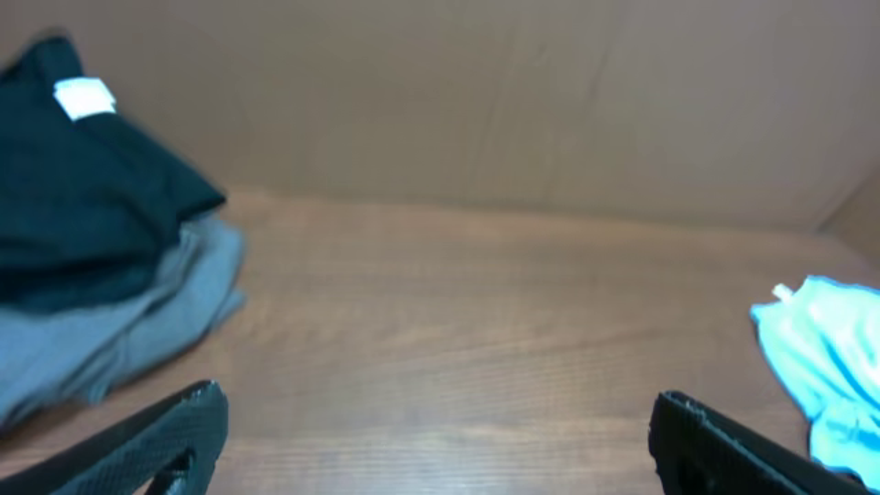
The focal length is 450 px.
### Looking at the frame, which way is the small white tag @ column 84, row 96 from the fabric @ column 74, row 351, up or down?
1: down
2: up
2

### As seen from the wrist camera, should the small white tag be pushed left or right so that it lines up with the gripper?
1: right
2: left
1

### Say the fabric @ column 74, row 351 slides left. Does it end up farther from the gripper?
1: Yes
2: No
1

